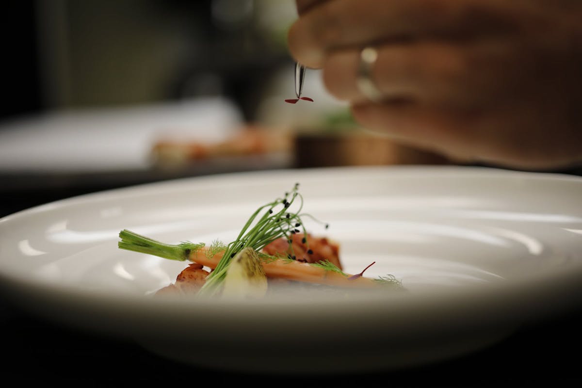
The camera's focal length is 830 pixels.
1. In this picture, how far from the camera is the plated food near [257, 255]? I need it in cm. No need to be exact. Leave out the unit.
36
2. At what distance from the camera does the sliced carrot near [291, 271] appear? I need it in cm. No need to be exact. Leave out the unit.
36
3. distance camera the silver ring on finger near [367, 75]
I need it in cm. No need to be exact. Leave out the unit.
33
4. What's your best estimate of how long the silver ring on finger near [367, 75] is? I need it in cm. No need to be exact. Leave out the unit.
2
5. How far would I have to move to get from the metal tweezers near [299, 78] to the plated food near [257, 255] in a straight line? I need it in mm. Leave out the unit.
78
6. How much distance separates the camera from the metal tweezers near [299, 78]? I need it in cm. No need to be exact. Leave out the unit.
33
